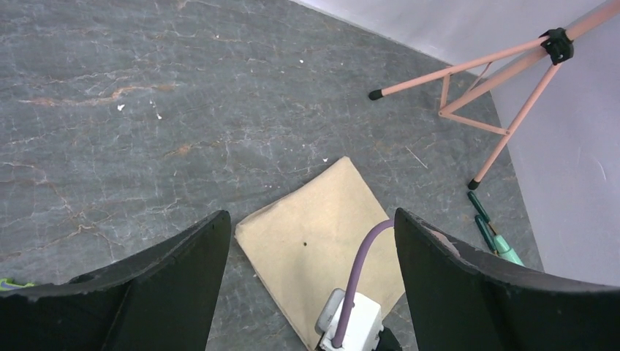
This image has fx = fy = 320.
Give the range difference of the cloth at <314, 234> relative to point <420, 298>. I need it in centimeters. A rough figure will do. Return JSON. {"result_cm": 37}
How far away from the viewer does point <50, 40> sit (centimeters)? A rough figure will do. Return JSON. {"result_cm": 40}
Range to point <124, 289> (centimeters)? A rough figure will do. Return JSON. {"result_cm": 7}
